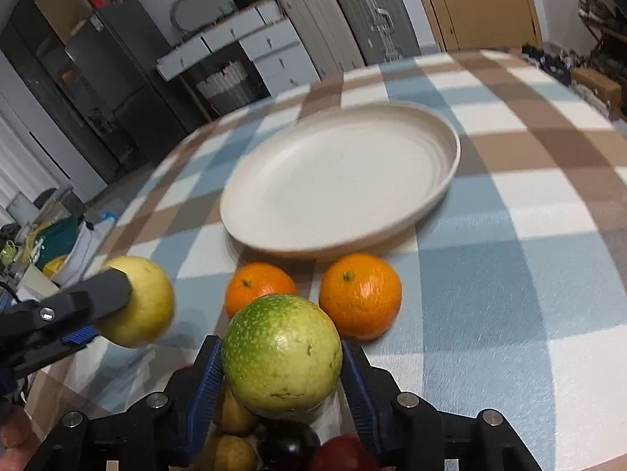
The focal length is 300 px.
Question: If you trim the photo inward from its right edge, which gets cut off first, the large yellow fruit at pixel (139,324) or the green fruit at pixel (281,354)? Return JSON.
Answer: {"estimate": "the green fruit"}

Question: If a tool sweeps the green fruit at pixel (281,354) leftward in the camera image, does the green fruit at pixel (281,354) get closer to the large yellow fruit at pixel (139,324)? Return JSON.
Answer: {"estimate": "yes"}

